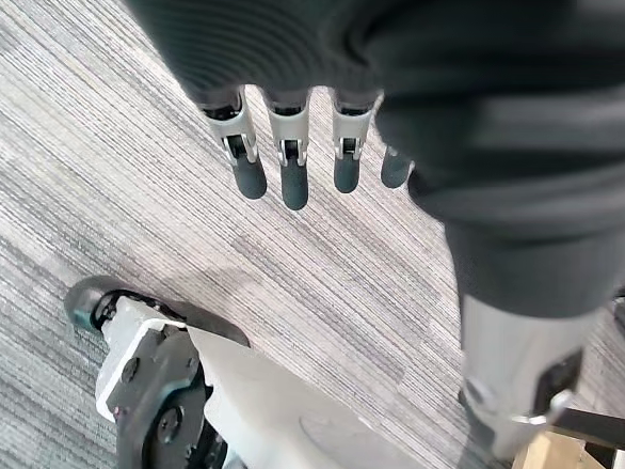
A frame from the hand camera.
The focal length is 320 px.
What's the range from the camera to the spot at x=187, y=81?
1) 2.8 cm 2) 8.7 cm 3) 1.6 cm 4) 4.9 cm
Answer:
2) 8.7 cm
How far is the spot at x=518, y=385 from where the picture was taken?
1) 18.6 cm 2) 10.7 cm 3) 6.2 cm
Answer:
3) 6.2 cm
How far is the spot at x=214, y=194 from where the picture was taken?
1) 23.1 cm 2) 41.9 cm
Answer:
2) 41.9 cm
